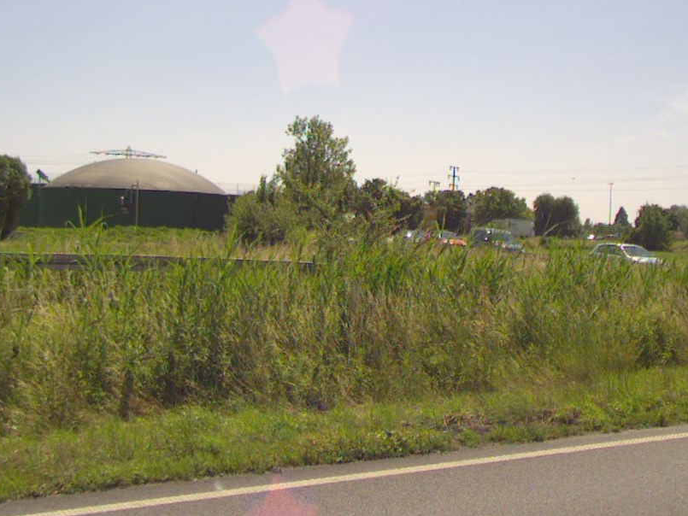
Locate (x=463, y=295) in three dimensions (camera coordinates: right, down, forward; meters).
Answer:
(1.56, 0.47, 10.97)

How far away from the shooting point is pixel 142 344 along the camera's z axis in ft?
30.7

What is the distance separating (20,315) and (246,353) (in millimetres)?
2320

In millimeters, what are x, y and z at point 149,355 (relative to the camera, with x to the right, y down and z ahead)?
(-1929, 937, 8326)

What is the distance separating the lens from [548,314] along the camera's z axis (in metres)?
11.9

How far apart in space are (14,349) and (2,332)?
20 cm

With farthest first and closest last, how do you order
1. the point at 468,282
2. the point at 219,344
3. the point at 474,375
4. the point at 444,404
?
the point at 468,282, the point at 474,375, the point at 219,344, the point at 444,404

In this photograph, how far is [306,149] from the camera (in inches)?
2877

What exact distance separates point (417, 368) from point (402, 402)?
85 cm

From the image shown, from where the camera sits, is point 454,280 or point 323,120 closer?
point 454,280

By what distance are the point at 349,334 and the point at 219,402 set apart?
6.51 ft

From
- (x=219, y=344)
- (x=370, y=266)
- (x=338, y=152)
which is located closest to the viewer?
(x=219, y=344)

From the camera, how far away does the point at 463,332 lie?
1071 centimetres

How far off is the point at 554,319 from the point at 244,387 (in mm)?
4820

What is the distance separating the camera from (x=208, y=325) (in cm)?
919

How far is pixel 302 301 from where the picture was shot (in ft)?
33.8

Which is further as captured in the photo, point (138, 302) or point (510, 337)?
point (510, 337)

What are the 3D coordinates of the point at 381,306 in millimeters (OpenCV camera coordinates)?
(450, 567, 10206)

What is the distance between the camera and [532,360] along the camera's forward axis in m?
10.6

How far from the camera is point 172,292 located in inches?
360

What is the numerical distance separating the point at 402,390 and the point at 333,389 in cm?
76

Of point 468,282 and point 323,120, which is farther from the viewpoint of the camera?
point 323,120

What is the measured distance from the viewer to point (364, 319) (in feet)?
33.0
